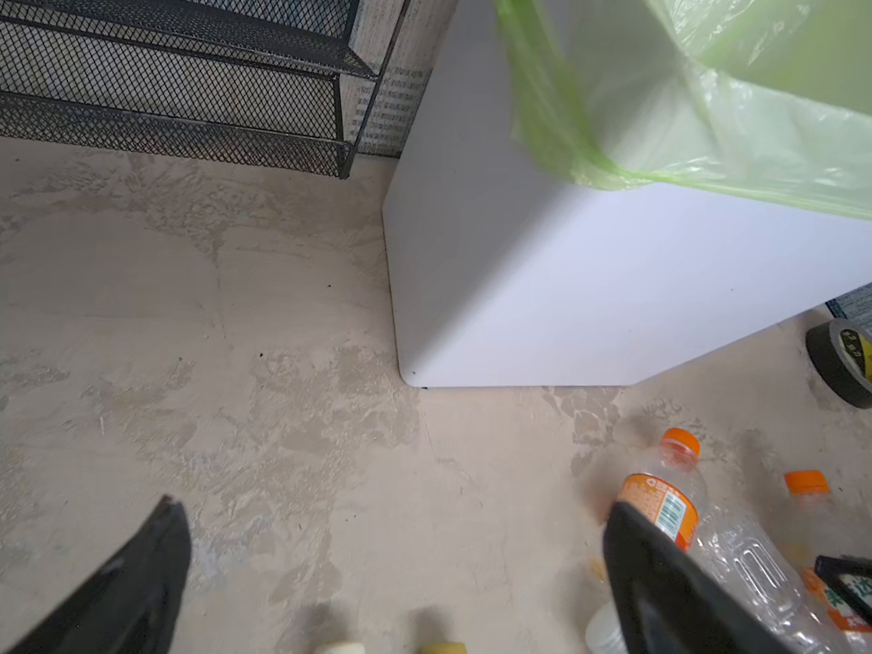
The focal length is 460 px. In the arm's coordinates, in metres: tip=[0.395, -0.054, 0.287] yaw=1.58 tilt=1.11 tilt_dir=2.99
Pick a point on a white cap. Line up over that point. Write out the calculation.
White cap: at (606, 641)
Going straight down, the gripper lands at: (269, 586)
Error right in the picture ≈ 0.232 m
Error up in the picture ≈ -0.032 m
Picture right, in the arm's axes = (cos(yaw), sin(yaw)) = (cos(1.58), sin(1.58)) = (-0.009, 1.000)
Picture up, in the arm's axes = (-sin(yaw), cos(yaw)) = (-1.000, -0.009)
Move = error right × picture right + error up × picture up = 0.232 × (-0.009, 1.000) + (-0.032) × (-1.000, -0.009) = (0.030, 0.232) m
Goal = tip + move = (0.395, -0.054) + (0.030, 0.232) = (0.425, 0.178) m
Distance to move = √(0.030² + 0.232²) = 0.234 m
Lined up to begin with (within 0.02 m)? 0.234 ≥ 0.02, so no
